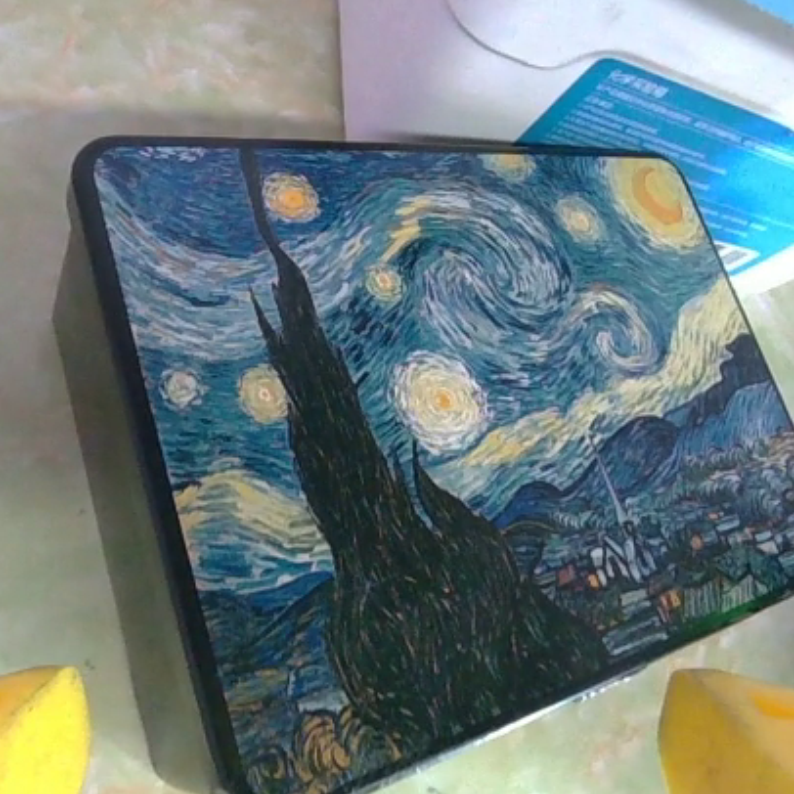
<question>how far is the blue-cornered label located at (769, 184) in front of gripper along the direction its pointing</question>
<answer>Approx. 27.6cm</answer>
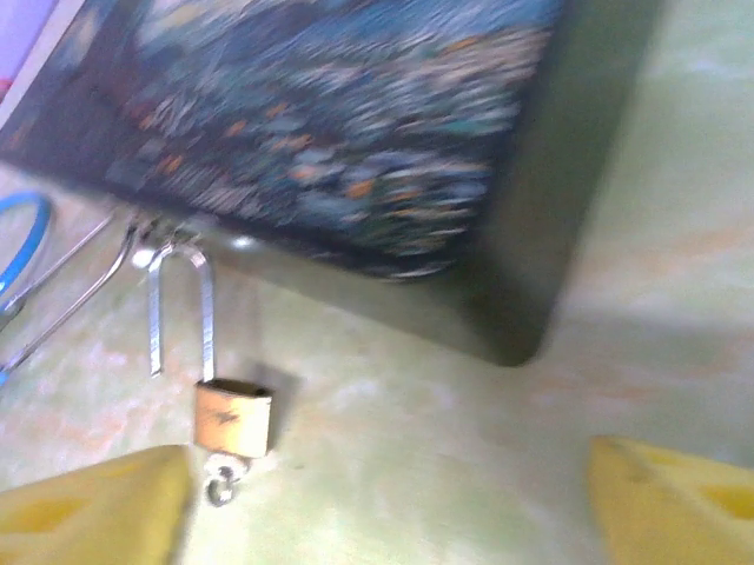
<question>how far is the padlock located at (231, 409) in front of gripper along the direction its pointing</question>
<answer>Approx. 6.6cm</answer>
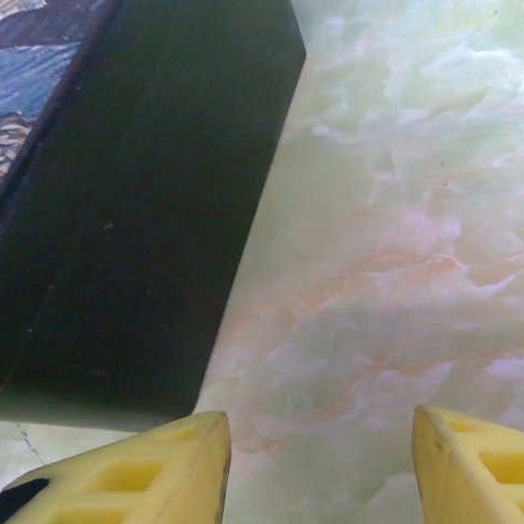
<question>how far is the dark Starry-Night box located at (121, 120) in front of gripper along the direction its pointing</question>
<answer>Approx. 2.9cm</answer>
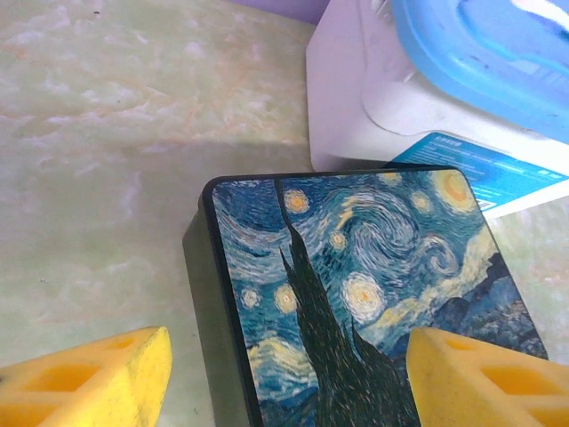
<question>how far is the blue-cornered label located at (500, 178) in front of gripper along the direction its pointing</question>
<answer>Approx. 24.1cm</answer>
